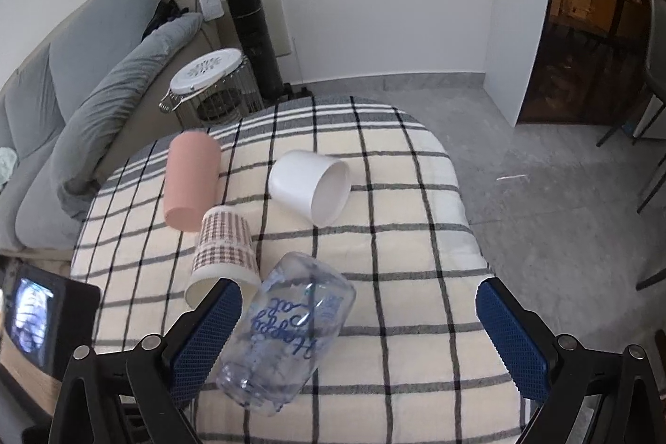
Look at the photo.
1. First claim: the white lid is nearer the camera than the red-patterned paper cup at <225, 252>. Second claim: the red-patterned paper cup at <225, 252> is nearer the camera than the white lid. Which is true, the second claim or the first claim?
the second claim
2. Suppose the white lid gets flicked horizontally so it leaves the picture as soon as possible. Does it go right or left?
left
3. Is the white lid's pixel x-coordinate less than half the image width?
yes
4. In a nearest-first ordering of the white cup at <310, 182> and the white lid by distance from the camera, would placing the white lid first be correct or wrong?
wrong
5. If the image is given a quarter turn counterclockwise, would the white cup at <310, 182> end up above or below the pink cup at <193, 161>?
above
